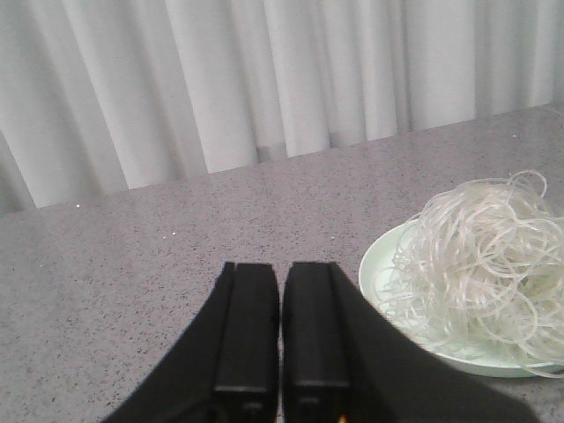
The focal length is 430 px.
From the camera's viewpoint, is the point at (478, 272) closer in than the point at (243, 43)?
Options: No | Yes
Yes
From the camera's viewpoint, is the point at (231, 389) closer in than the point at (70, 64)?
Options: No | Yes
Yes
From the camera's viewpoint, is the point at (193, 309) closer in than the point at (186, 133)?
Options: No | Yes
Yes
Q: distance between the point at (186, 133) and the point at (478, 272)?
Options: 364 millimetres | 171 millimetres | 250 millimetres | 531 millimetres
531 millimetres
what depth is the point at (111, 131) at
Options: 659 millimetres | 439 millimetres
659 millimetres
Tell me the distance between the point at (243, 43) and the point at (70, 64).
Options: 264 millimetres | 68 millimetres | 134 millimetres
264 millimetres
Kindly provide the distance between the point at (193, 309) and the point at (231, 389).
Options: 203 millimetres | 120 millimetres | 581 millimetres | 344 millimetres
344 millimetres
